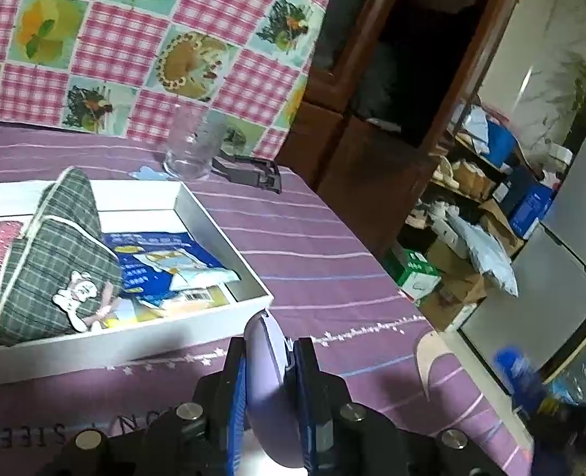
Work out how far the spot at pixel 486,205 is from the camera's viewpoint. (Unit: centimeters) About 136.6 centimeters.
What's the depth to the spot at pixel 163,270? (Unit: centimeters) About 23.6 centimeters.
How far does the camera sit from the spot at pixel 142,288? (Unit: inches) About 8.6 inches.
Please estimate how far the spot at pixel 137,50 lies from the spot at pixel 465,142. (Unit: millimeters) About 1139 millimeters.
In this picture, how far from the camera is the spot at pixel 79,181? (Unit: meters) About 0.193 meters.
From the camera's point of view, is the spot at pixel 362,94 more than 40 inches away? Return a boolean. False
